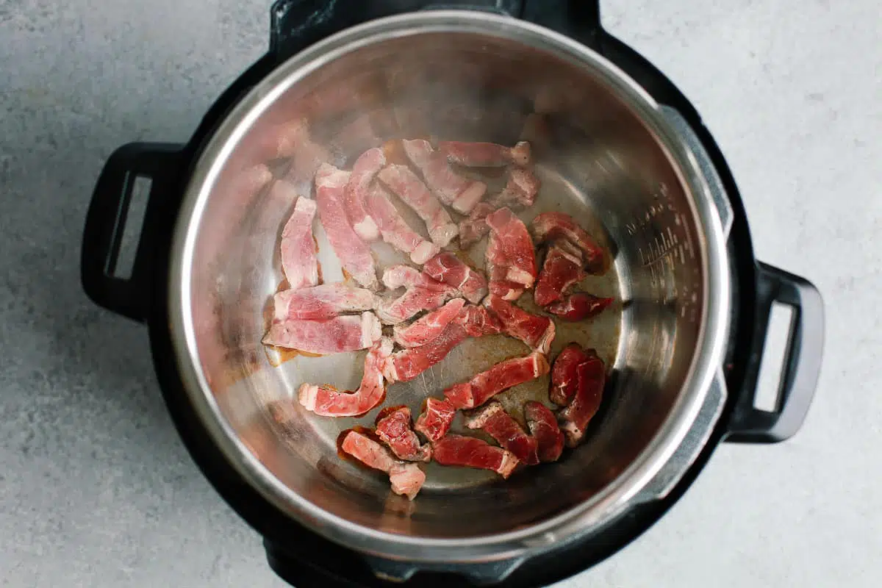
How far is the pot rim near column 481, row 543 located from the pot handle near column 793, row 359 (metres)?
About 0.155 m.

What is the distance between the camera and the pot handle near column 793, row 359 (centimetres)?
Around 35.4 cm.

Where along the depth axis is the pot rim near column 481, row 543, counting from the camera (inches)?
That's 13.0 in.

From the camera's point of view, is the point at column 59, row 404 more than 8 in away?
yep

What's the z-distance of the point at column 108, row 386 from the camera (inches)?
17.3 in or so.

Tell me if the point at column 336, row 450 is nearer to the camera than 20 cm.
nope

